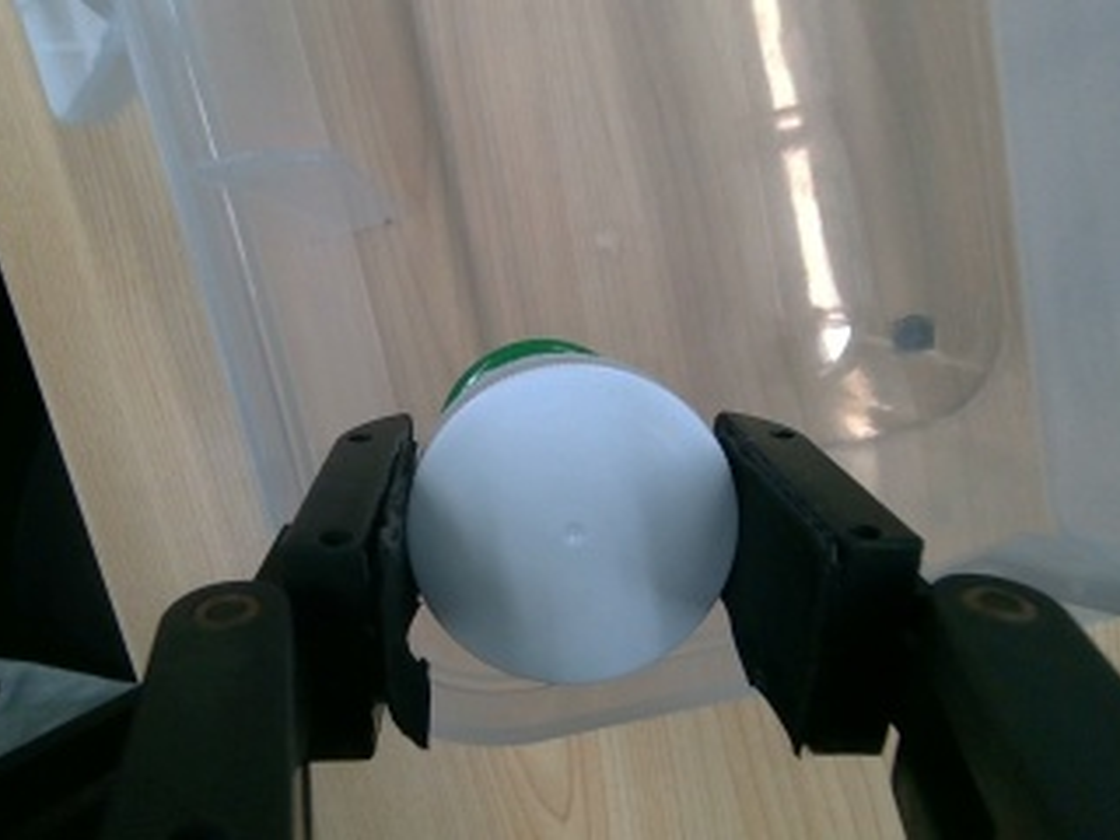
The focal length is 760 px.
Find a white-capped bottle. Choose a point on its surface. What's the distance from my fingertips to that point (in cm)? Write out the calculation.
Where the fingertips would meet: at (559, 464), depth ≈ 11.2 cm
White-capped bottle: at (572, 523), depth ≈ 8.6 cm
Forward = object depth − fingertip depth = 8.6 − 11.2 = -2.6 cm
Right of the fingertips ≈ -0.1 cm
Down from the fingertips ≈ 0.5 cm
Total distance = √(forward² + right² + down²) = √((-2.6)² + (-0.1)² + 0.5²) = 2.6 cm
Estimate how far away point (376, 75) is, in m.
0.20
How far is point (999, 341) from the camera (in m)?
0.22
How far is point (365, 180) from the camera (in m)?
0.21
